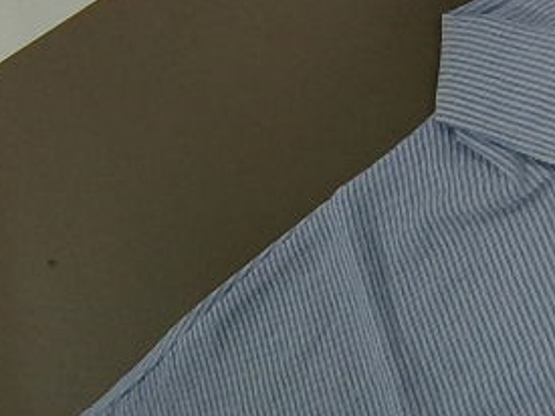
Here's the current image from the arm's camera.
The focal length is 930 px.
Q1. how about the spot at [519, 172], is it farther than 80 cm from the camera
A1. no

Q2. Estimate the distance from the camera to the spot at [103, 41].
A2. ~45 cm

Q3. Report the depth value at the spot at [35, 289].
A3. ~42 cm

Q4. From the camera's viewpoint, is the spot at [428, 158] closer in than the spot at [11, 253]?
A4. yes

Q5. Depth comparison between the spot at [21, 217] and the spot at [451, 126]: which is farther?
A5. the spot at [21, 217]

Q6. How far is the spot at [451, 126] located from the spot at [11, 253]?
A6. ~21 cm

